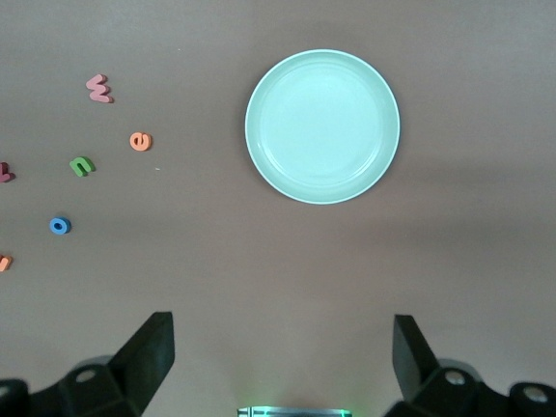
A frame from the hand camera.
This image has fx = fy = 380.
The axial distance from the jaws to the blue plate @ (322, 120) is 34.5 centimeters.
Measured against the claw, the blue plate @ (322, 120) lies right.
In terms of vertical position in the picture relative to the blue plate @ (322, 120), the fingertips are further down.
